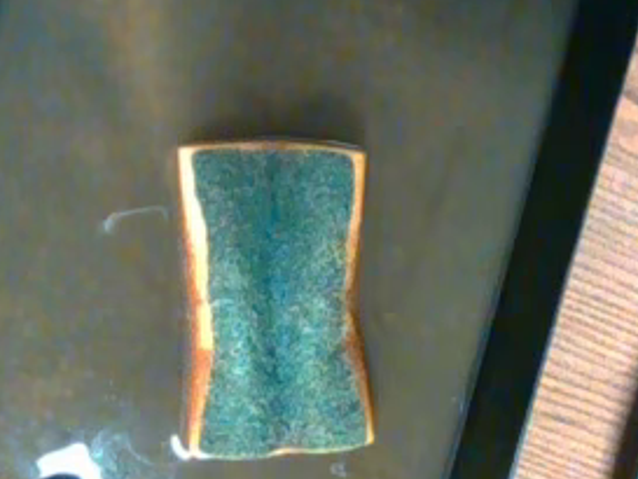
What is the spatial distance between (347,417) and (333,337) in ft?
0.084

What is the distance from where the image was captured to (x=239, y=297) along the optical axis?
0.725 feet

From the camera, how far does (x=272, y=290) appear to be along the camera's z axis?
0.225 meters

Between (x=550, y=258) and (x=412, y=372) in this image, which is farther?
(x=412, y=372)

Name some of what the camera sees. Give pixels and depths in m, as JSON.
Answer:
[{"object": "sponge", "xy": [276, 302], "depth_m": 0.226}]

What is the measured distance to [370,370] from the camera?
9.77 inches

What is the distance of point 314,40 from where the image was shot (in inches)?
9.47

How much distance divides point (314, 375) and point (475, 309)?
59mm

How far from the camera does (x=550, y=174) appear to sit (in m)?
0.236

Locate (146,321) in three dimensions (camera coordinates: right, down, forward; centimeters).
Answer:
(-5.2, 2.5, 24.2)

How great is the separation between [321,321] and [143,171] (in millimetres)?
71

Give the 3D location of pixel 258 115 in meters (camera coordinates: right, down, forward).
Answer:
(-0.018, -0.038, 0.241)

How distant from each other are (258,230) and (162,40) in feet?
0.218

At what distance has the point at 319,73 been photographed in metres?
0.241

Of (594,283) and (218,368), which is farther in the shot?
(594,283)

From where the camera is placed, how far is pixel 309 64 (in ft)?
0.790

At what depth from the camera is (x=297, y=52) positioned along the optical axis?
0.789 feet
